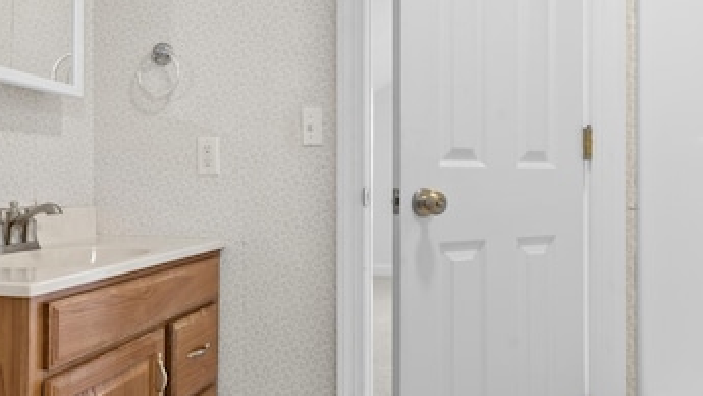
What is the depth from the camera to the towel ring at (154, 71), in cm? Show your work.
Edges: (158, 42), (158, 101)
Actual size across the view ≈ 19.1 cm
Size in pixels = 101 − 42 = 59 px
Focal length ≈ 600 px
Distance from the camera = focal length × actual size ÷ size in pixels = 600 × 19.1 ÷ 59 = 194.2 cm
